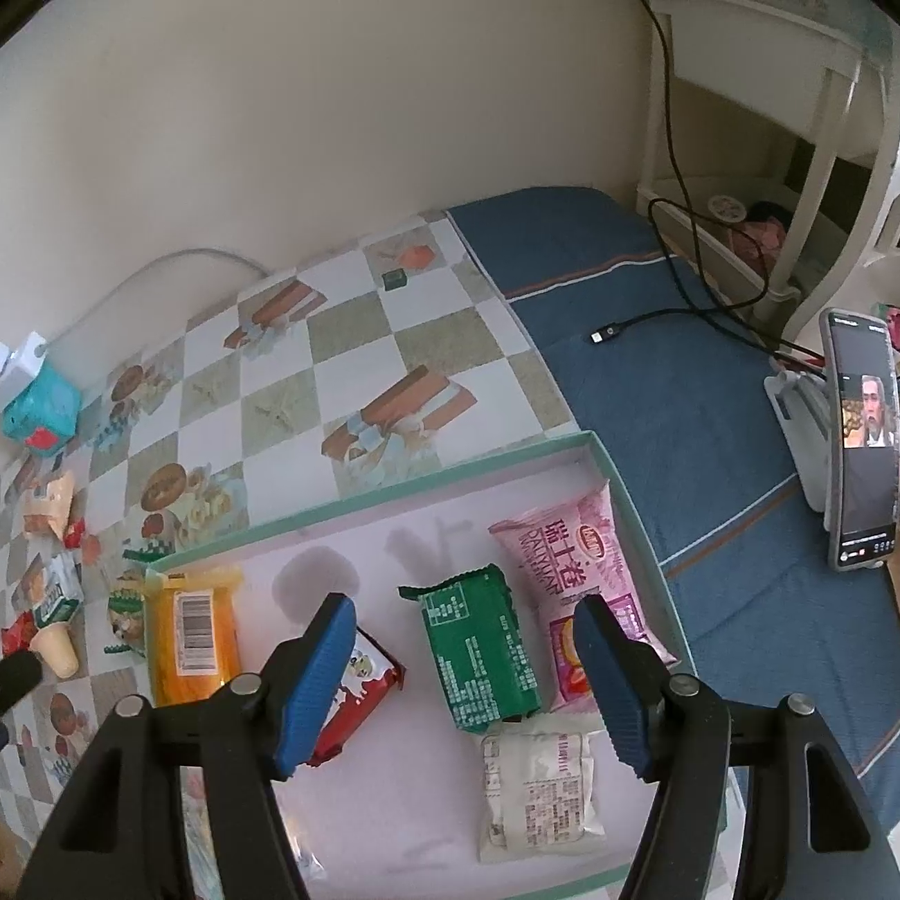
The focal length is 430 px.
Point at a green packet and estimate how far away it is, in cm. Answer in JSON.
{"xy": [489, 682], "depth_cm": 17.7}
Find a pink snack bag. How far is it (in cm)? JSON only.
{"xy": [565, 545], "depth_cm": 18.8}
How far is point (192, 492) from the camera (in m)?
0.272
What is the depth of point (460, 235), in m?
0.350
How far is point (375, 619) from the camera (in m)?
0.221
